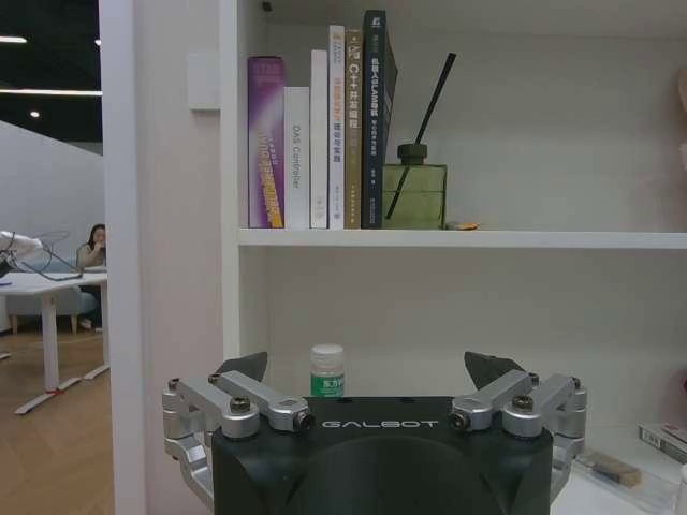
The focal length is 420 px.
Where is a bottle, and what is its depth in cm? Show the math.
Location: (325, 356)
Endpoints: (311, 370), (344, 370)
Size in pixels = 344 - 311 = 33 px
Actual size ≈ 3.8 cm
Depth = focal length · actual size / size in pixels = 420 · 3.8 / 33 = 48.4 cm
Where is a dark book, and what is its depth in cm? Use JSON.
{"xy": [380, 72], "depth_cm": 49.8}
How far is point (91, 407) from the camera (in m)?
2.54
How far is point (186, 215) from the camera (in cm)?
68.8
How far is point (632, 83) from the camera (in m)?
0.70
